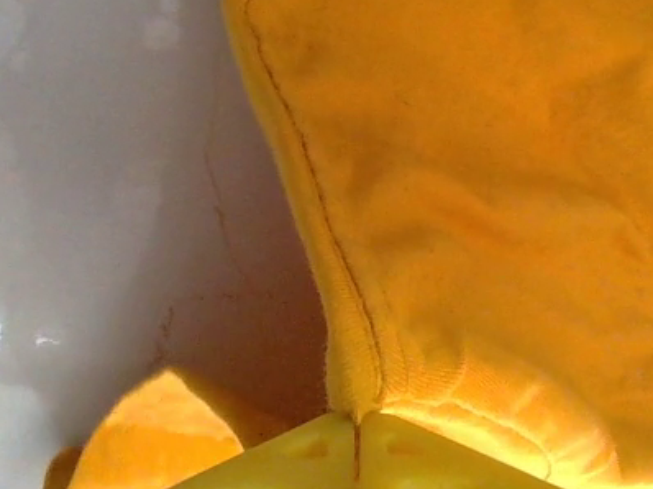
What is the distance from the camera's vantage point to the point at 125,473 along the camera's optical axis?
19.2 cm

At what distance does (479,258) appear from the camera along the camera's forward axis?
0.726 ft

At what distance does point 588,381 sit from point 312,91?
0.169 meters

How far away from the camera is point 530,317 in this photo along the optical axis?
23.9 cm

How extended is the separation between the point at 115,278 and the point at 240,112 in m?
0.060

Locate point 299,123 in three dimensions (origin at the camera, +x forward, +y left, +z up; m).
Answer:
(0.182, 0.008, 0.034)

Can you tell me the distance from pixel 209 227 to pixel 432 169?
0.073 metres

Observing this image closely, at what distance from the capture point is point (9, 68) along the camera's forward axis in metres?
0.160

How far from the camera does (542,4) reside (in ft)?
0.649

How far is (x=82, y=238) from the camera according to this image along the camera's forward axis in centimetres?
18.1

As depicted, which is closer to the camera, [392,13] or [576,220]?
[392,13]

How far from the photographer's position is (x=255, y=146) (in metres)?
0.186

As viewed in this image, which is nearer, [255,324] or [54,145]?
[54,145]

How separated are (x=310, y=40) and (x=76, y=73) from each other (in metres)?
0.064

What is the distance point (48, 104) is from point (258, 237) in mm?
68

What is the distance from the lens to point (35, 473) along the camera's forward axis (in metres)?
0.203

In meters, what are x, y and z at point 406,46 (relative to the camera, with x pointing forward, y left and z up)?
(0.193, -0.024, 0.060)

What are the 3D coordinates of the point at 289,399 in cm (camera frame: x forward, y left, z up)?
(22.1, 1.2, -5.2)

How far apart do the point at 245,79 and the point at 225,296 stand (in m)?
0.067

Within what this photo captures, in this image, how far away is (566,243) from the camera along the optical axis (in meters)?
0.238

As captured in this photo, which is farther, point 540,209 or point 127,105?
point 540,209
